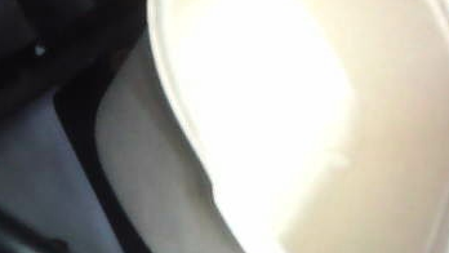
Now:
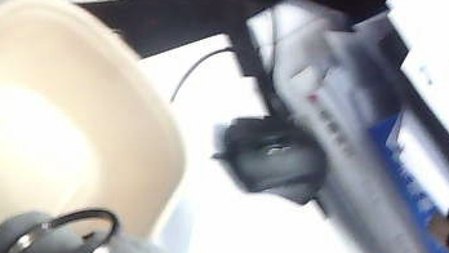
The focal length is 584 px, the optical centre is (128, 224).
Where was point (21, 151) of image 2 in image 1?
[282, 63]
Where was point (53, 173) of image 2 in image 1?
[310, 97]
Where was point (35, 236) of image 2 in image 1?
moved
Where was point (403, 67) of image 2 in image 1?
out of view
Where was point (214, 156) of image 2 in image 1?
hidden
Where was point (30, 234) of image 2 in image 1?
moved
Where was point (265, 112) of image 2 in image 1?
out of view
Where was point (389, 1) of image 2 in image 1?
out of view
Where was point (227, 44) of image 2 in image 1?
hidden
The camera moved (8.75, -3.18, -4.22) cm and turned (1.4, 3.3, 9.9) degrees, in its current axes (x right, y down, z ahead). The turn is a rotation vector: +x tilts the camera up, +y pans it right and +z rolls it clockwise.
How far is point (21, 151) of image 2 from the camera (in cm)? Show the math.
In image 1: (282, 63)
Lens distortion: small
Without the rotation = (282, 63) rotated by (-1.4, -3.3, -9.9) degrees = (218, 59)
Parallax in x = 218 - 21 = 197 px
Pixels from centre = 218 - 128 = 90 px
Depth = (focal length * move right - pixels from centre * move ahead) / parallax = (584 * 8.75 - 90 * (-4.22)) / 197 = (5110 - (-379.8)) / 197 = 5489.8 / 197 = 27.9 cm
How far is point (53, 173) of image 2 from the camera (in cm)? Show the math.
In image 1: (310, 97)
Lens distortion: small
Without the rotation = (310, 97) rotated by (-1.4, -3.3, -9.9) degrees = (250, 88)
Parallax in x = 250 - 53 = 197 px
Pixels from centre = 250 - 128 = 122 px
Depth = (focal length * move right - pixels from centre * move ahead) / parallax = (584 * 8.75 - 122 * (-4.22)) / 197 = (5110 - (-514.84)) / 197 = 5624.84 / 197 = 28.6 cm
